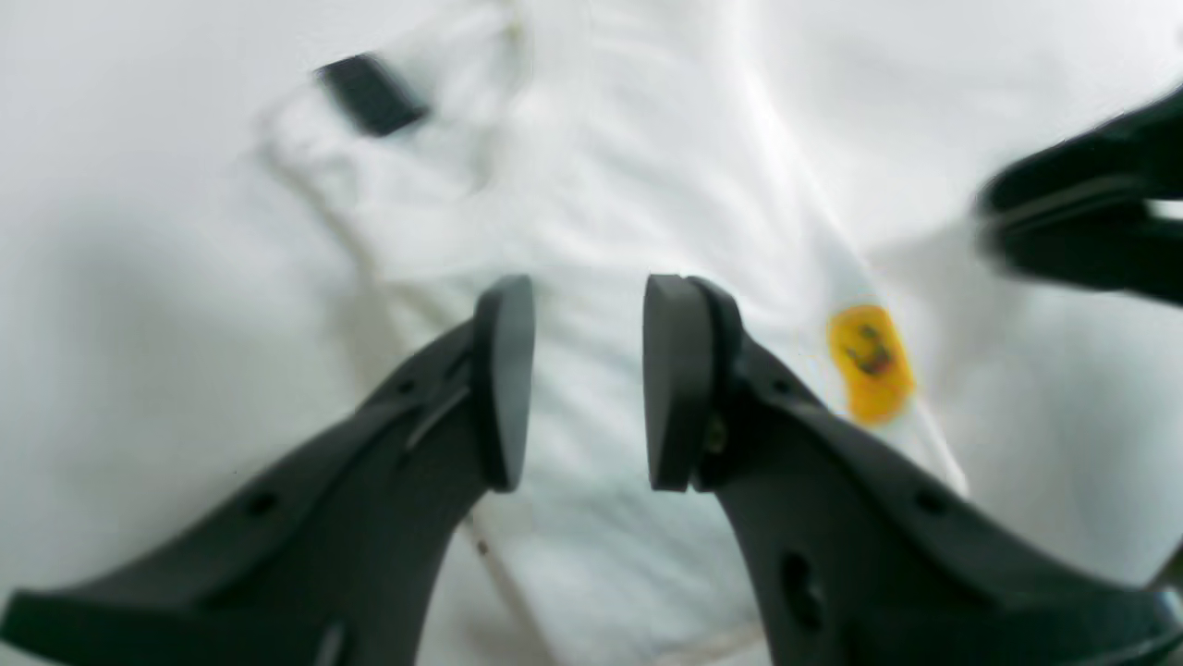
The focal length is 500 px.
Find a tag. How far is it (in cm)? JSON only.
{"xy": [372, 92], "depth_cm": 20.8}
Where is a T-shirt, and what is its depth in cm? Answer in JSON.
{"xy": [629, 167], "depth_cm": 20.8}
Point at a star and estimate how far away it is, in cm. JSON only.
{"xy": [871, 364], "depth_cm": 20.6}
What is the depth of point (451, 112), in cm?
20.9
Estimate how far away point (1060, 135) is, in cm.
21.1
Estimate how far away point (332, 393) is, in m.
0.204
